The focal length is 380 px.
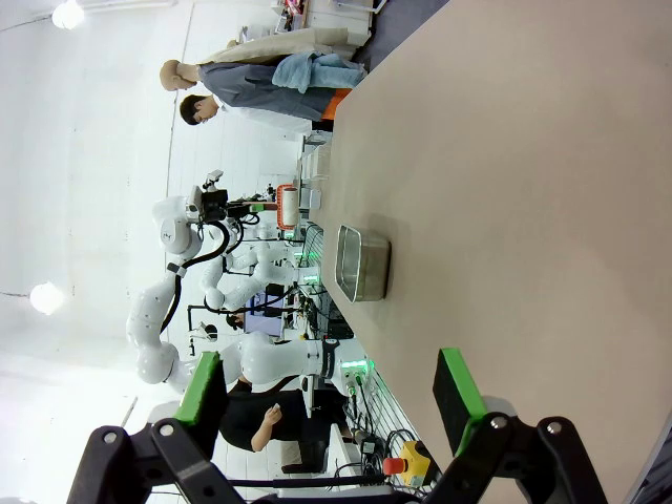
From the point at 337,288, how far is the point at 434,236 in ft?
1.84

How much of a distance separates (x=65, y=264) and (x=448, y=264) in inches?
209.21

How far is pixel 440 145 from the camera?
47.4 centimetres

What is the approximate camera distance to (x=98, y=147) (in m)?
4.09

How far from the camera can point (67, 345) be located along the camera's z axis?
13.108 feet

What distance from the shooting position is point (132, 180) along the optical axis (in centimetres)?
431.7

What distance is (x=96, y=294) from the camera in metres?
4.38

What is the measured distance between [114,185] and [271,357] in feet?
14.20

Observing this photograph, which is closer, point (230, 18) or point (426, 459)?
point (426, 459)

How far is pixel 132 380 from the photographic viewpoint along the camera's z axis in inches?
140.38

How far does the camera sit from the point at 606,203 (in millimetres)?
217

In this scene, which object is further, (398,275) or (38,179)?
(38,179)

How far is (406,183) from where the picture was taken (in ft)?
1.91

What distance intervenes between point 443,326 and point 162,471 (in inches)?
15.70

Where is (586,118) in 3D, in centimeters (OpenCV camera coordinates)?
(18.7, -10.6, 23.0)

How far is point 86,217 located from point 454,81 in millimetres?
5095

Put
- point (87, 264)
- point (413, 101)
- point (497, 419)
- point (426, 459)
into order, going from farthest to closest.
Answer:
1. point (87, 264)
2. point (426, 459)
3. point (413, 101)
4. point (497, 419)

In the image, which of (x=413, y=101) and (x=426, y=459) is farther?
(x=426, y=459)

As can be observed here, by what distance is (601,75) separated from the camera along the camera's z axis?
209mm

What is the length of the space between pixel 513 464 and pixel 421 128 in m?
0.52

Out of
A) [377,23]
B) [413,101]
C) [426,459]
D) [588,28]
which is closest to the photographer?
[588,28]

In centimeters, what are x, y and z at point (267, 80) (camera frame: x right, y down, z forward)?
(-32.9, -82.8, 161.9)

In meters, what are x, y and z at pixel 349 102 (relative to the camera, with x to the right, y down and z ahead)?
(0.031, -0.432, 0.995)
